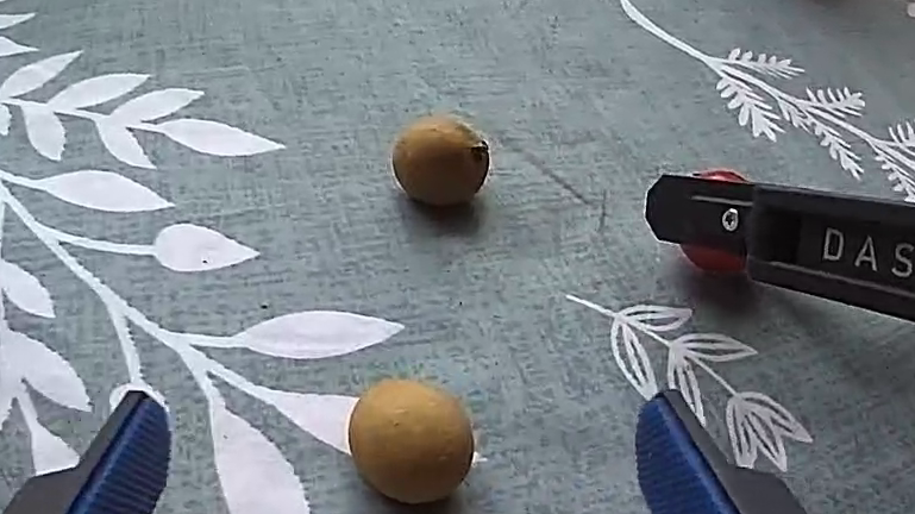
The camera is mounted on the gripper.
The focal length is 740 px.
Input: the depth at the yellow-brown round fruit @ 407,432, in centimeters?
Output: 14.5 cm
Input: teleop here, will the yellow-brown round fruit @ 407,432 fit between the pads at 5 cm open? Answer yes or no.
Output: yes
